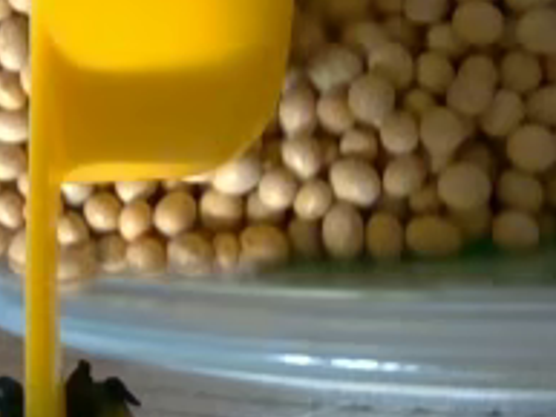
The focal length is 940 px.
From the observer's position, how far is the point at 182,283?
0.465 ft

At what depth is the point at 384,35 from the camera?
0.143 m

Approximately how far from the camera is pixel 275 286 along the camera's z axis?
0.454 feet

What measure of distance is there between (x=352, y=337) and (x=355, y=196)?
0.023 metres

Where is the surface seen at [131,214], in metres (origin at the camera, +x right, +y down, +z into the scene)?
(-0.023, 0.001, 0.146)

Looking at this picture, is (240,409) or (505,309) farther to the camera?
(240,409)

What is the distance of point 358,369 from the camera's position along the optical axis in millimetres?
130

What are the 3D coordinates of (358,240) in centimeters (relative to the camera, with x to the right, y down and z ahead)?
(1.1, 0.4, 14.5)

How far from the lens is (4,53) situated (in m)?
0.146

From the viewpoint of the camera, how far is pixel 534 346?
4.86 inches

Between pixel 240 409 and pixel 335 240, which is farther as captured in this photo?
pixel 240 409

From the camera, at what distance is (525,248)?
143 millimetres

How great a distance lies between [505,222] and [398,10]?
3.3 cm

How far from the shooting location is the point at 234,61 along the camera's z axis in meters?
0.114

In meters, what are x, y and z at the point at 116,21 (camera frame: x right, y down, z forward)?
(-0.018, -0.022, 0.107)

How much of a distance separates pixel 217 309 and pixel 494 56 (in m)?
0.053

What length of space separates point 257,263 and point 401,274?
2.0cm

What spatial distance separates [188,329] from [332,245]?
2.5 cm

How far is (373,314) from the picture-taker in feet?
0.429

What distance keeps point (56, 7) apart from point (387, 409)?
0.409 ft
